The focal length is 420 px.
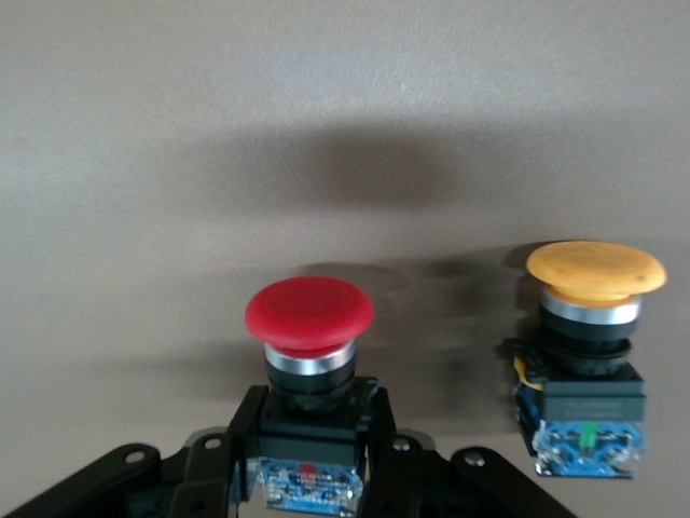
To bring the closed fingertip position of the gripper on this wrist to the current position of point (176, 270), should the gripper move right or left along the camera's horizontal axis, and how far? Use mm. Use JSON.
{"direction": "left", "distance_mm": 58}

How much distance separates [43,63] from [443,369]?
18.8cm

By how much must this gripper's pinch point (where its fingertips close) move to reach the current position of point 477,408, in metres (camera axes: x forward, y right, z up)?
(0.005, 0.063, 0.000)

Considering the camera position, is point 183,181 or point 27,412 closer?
point 183,181

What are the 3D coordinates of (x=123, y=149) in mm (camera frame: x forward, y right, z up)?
(155, -84, 42)

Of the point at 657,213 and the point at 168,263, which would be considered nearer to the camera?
the point at 657,213

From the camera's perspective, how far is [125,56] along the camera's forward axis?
146 mm

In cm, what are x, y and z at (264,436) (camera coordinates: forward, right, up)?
(13.0, -2.6, -5.5)

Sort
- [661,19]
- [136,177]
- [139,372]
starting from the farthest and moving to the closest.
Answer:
[139,372]
[136,177]
[661,19]

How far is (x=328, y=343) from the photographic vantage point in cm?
11.9

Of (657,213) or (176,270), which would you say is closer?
(657,213)

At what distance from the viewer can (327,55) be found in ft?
0.454

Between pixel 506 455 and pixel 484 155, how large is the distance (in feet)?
0.405

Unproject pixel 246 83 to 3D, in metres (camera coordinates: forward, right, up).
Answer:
(0.144, -0.035, 0.061)

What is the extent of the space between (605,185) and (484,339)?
69 mm

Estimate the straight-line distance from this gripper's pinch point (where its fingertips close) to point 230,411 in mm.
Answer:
46

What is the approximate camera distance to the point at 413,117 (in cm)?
14.1

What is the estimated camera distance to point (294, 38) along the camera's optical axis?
0.138m

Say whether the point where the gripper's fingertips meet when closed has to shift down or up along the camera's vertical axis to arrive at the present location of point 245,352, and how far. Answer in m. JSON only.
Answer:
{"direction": "up", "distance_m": 0.022}

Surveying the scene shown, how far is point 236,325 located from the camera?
17.0 centimetres

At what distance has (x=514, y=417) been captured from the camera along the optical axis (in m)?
0.168

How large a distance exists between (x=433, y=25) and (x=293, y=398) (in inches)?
4.96

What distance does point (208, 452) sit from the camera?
0.371ft

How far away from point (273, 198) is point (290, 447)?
0.086 m

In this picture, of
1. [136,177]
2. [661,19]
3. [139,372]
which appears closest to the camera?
[661,19]

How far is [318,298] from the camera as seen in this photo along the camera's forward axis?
13.1 cm

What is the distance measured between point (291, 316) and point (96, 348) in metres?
0.113
